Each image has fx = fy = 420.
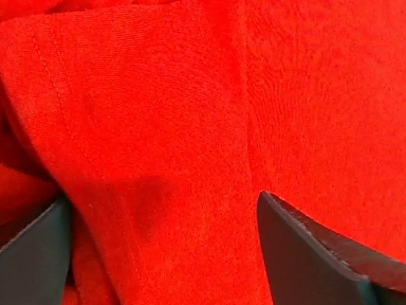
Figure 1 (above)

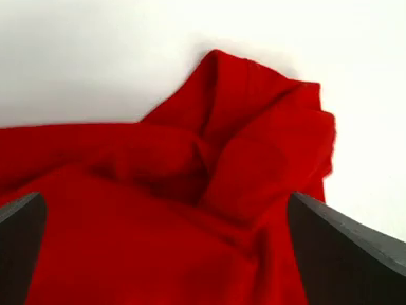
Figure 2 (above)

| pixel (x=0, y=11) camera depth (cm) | 20.9 |
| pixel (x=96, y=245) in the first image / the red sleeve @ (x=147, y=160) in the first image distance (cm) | 4.1 |
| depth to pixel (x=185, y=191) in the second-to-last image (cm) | 18.7 |
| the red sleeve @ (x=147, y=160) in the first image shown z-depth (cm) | 17.4 |
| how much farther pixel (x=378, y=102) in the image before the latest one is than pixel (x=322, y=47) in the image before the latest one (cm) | 4.7 |
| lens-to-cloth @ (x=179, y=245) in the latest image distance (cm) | 20.5 |
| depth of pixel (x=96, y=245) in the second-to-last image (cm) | 15.6 |
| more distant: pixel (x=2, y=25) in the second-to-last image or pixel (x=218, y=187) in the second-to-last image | pixel (x=218, y=187) in the second-to-last image |
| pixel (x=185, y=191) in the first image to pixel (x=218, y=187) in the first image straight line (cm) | 2.0 |
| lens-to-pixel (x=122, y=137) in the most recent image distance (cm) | 20.8 |
